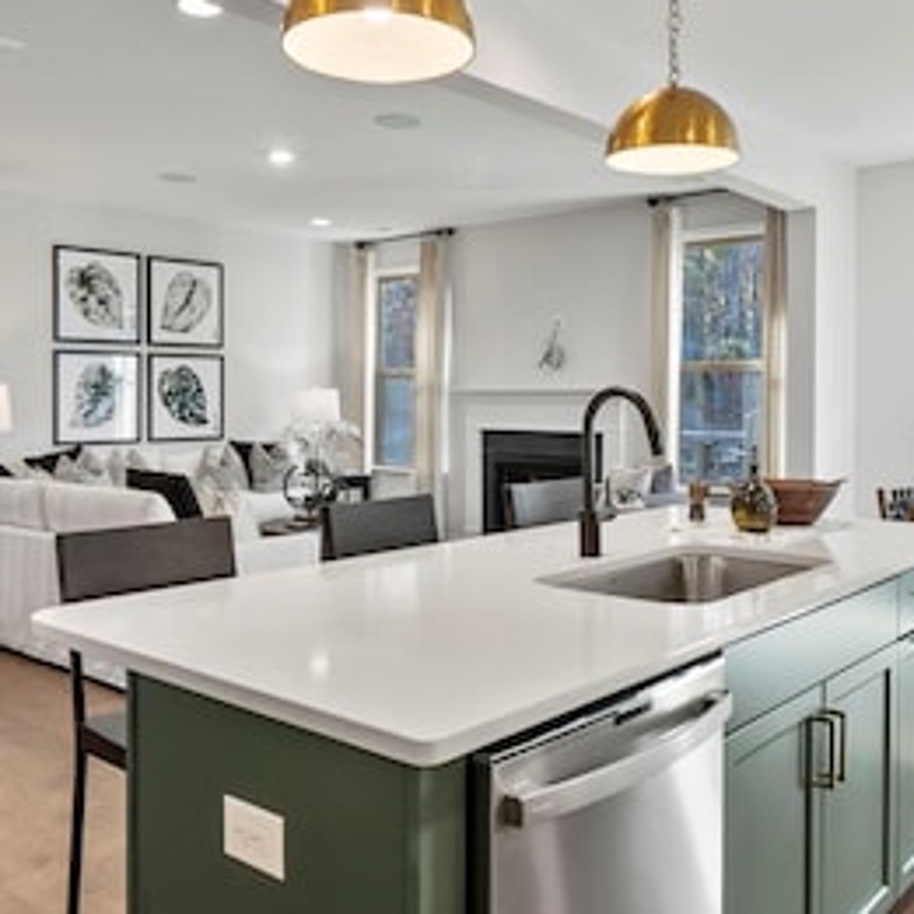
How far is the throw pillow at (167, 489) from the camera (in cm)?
476.2
